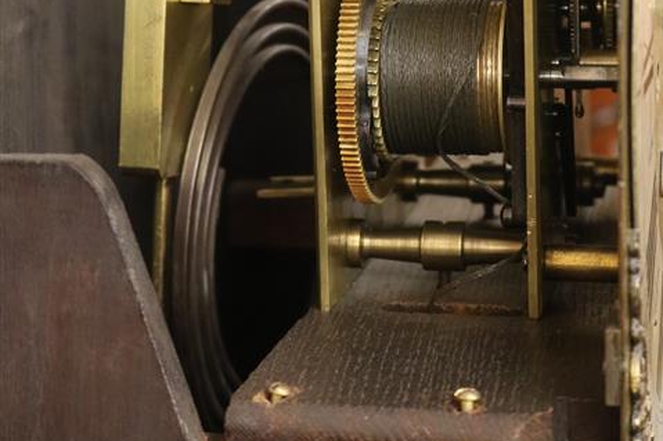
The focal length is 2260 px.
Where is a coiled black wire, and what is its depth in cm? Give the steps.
Position in the image: (208, 195)
Opposite edges: (204, 423), (262, 0)
Apparent size = √((262 − 204)² + (423 − 0)²) = 427 px
Actual size ≈ 13.7 cm
Distance = focal length × actual size ÷ apparent size = 2260 × 13.7 ÷ 427 = 72.5 cm
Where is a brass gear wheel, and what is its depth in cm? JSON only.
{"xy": [352, 72], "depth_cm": 68.7}
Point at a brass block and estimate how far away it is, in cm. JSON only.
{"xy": [166, 4], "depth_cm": 72.6}
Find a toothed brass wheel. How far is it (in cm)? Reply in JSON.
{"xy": [363, 71], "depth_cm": 68.9}
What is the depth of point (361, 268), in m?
0.734
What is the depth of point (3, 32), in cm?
69.6
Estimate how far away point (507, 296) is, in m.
0.714
